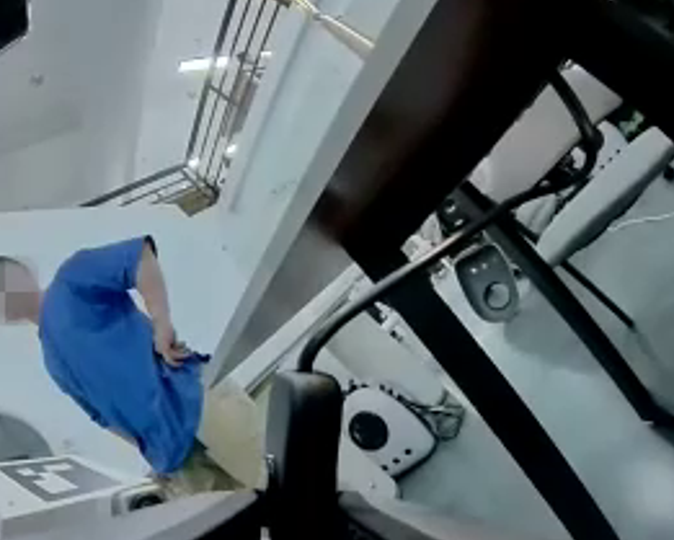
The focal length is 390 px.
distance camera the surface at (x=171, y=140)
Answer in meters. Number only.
7.00

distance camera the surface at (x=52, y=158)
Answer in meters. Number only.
5.53

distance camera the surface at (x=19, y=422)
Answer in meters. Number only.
1.31

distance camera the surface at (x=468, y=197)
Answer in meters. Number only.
0.68

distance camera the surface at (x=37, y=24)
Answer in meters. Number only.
3.72

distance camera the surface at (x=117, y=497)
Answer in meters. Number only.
0.16

